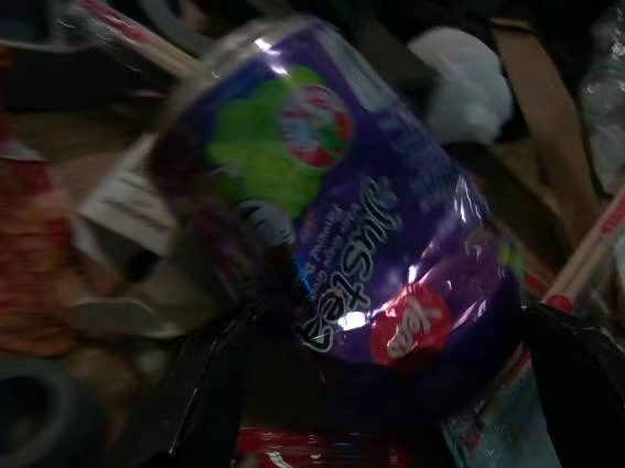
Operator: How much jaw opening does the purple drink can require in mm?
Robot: 56 millimetres.
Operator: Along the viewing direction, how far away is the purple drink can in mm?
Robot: 92 millimetres.
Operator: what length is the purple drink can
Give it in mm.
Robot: 93 millimetres.
